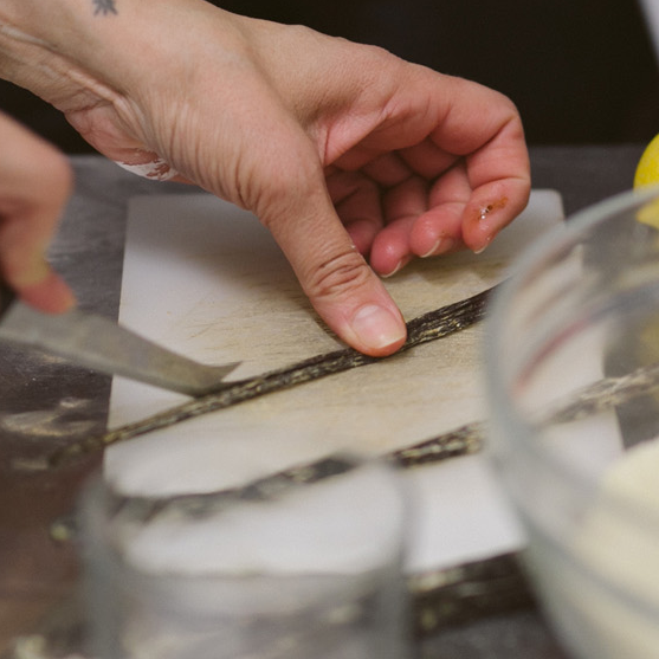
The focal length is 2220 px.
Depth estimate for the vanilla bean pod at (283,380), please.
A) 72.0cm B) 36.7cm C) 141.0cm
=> A)
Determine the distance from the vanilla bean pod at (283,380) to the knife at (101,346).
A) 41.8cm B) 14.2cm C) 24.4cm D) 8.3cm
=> D)
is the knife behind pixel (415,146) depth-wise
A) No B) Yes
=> A)
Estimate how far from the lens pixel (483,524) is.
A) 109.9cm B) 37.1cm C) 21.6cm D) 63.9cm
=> D)
